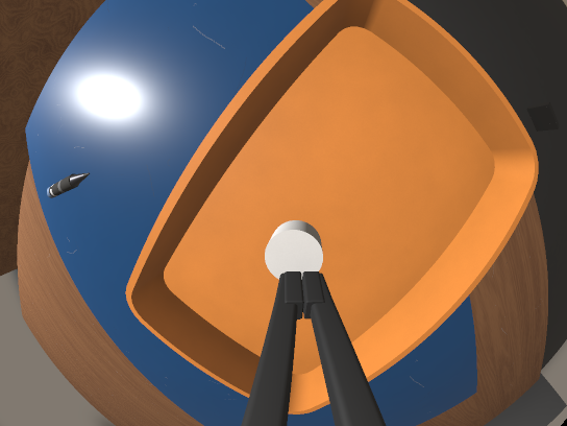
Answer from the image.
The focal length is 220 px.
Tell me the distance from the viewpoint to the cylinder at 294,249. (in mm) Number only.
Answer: 114
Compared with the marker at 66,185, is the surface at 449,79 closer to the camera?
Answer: Yes.
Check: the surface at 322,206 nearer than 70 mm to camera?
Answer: No.
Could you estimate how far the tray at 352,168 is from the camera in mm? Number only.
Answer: 122
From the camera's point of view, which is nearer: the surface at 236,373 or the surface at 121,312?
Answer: surface at 236,373
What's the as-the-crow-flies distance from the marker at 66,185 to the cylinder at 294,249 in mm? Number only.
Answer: 220
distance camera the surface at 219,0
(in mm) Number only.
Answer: 108
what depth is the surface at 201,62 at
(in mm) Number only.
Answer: 121
